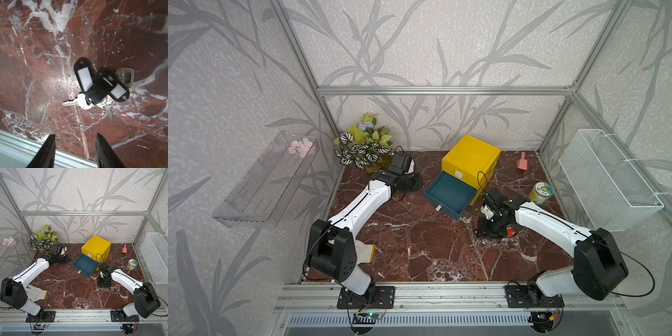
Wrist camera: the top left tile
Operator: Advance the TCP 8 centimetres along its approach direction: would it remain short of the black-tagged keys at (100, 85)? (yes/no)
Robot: No.
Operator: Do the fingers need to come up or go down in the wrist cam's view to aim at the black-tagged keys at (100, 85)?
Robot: Up in the wrist-cam view.
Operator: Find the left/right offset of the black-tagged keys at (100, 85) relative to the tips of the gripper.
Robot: Maybe 3.2 centimetres to the right.
